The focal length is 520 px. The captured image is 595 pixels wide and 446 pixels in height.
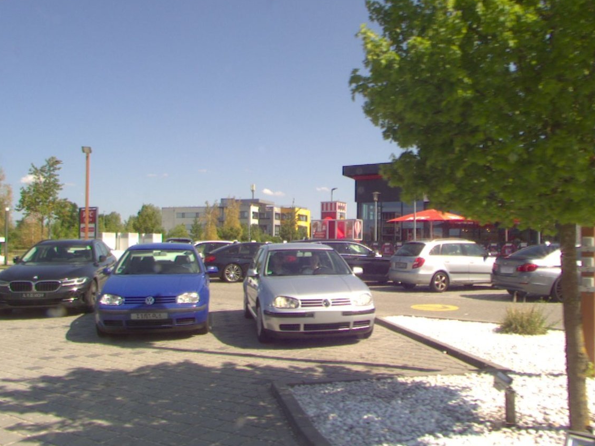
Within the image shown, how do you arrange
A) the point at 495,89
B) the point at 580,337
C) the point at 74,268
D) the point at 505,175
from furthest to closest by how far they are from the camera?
the point at 74,268 > the point at 580,337 > the point at 505,175 > the point at 495,89

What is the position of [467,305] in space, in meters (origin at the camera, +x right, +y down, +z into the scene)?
(3.91, 1.84, 11.78)

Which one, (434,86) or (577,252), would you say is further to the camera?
(577,252)

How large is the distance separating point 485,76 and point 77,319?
30.3ft

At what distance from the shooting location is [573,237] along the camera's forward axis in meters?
3.58

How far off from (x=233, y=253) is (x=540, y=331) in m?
12.2

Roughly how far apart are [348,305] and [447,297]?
7142mm

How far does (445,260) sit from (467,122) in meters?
12.2

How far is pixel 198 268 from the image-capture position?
29.9 ft

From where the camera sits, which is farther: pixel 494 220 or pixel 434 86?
pixel 494 220

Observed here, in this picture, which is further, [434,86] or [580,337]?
[580,337]

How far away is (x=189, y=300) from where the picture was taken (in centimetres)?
795

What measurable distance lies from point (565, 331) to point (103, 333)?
7247 mm

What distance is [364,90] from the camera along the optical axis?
316cm

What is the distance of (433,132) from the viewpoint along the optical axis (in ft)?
10.5

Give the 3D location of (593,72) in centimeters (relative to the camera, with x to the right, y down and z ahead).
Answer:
(158, -77, 273)

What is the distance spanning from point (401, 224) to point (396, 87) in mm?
34646

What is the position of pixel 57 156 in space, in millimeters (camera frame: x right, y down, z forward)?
(-14302, -3804, 31772)

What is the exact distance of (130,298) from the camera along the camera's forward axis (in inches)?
306

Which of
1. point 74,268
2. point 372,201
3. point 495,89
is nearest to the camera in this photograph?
point 495,89

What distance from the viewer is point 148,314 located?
7.64 metres

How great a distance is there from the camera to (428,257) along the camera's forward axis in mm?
14547

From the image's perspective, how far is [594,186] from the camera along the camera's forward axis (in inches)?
117
